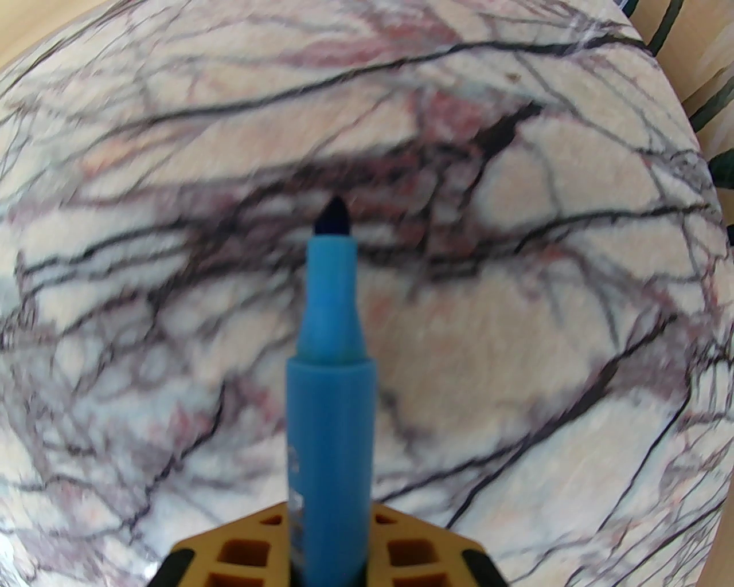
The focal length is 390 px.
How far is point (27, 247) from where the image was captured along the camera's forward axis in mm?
151

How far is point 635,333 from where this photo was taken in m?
0.13

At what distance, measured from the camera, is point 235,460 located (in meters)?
0.13

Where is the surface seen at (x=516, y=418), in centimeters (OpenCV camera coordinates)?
(7.2, 4.7, 13.1)

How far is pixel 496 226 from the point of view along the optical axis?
0.458 feet

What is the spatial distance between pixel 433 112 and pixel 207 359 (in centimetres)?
13.7

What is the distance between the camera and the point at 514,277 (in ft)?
0.45

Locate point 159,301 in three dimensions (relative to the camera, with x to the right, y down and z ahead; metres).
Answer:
(-0.068, 0.002, 0.143)

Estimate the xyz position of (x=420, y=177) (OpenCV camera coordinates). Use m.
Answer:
(0.035, -0.047, 0.143)

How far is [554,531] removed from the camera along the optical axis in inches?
4.82

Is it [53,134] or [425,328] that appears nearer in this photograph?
[425,328]

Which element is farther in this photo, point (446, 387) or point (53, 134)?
point (53, 134)

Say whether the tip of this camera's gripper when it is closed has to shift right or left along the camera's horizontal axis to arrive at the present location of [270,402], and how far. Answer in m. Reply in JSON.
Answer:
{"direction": "left", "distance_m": 0.024}

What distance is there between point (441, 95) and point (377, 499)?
16.9 centimetres

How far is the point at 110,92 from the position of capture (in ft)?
0.52

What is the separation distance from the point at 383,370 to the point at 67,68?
259mm

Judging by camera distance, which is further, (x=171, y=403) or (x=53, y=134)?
(x=53, y=134)

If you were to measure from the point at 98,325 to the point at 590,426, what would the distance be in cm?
21.6

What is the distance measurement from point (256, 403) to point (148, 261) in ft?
0.24

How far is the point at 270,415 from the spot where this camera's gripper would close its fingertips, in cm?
5.2

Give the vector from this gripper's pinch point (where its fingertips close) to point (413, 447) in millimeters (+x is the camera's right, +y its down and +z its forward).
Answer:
(28, 6, 42)

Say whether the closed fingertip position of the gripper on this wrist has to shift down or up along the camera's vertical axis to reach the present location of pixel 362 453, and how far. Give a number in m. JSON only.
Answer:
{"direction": "up", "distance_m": 0.026}

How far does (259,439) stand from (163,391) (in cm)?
4.3

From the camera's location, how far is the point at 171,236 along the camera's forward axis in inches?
5.74

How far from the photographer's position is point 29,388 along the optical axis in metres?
0.14
